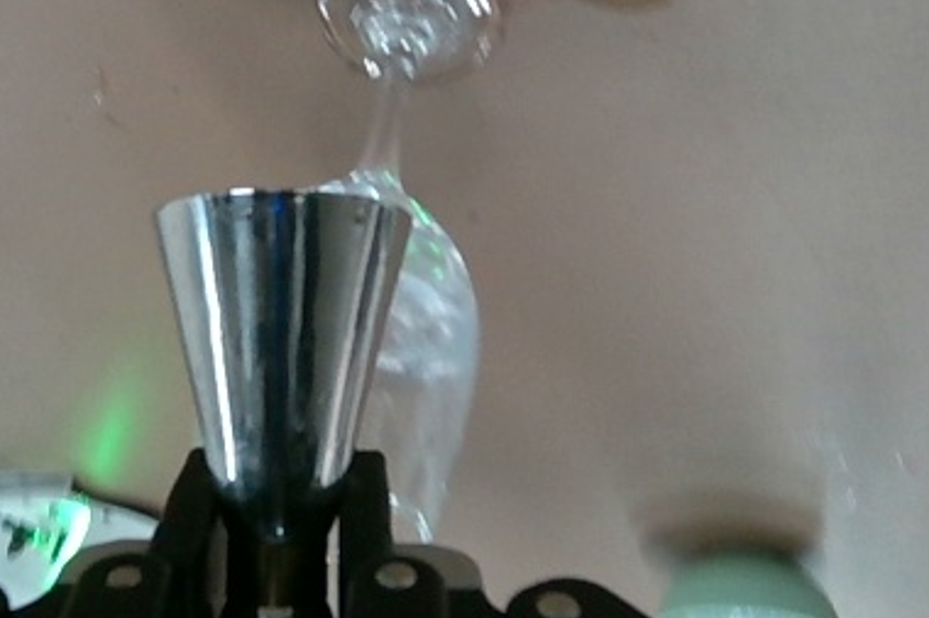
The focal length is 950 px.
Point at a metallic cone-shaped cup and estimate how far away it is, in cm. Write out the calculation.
Pixel: (282, 277)
Endpoints: (283, 191), (283, 538)
Size in pixels = 538 - 191 = 347 px
Actual size ≈ 5.0 cm
Distance = focal length × actual size / size in pixels = 950 × 5.0 / 347 = 13.7 cm
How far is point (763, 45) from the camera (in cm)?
34.4
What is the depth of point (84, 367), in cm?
66.1
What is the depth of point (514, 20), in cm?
35.5
